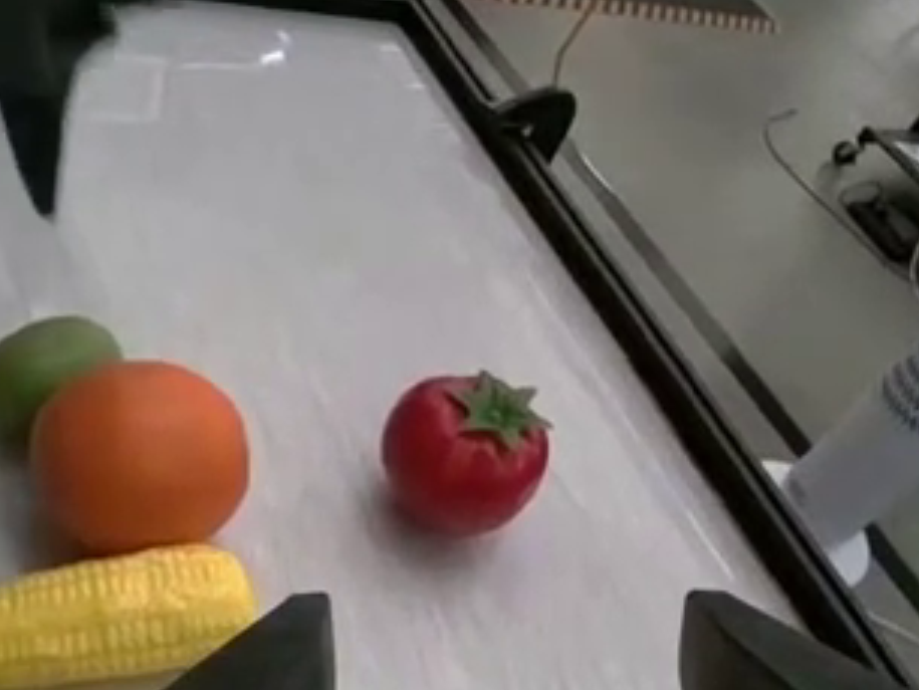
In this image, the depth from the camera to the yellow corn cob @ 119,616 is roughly 31.6 cm.
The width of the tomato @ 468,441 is 6.8 cm.
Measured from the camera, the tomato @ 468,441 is 40.0 cm away.
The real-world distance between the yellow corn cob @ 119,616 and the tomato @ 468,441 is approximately 15.6 cm.
